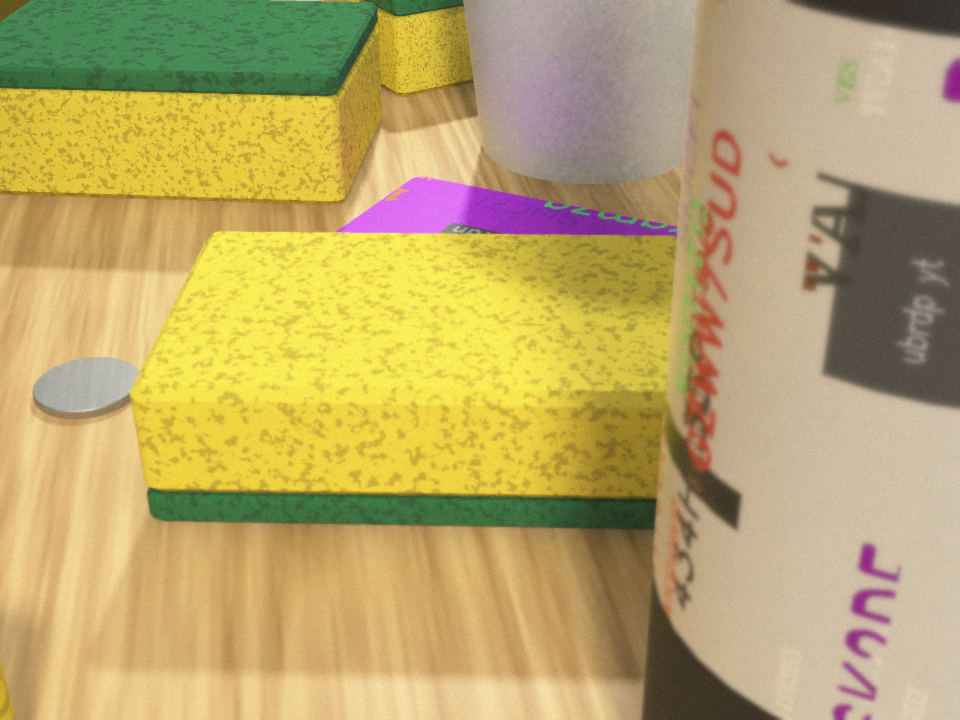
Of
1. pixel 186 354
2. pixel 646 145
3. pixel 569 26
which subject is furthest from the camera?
pixel 646 145

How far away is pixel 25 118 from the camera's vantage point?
1.155 ft

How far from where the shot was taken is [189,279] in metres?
0.259

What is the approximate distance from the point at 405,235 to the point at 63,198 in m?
0.134

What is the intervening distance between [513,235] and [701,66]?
0.149 metres

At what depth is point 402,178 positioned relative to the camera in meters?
0.374

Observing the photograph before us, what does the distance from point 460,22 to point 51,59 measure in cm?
13.7

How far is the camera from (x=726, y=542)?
139mm

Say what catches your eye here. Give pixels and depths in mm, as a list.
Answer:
- sponge [411,381]: 225 mm

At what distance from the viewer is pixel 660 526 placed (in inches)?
6.17

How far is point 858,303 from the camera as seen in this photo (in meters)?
0.115

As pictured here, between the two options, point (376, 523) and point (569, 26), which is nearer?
point (376, 523)

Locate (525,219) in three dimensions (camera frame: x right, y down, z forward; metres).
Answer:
(0.012, -0.037, 0.348)

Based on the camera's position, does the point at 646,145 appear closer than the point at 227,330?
No

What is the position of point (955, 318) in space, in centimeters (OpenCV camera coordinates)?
(4.0, -0.4, 11.1)

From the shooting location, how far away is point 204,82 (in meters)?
0.342

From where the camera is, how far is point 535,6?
1.124ft

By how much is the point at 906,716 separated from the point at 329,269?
0.157 meters
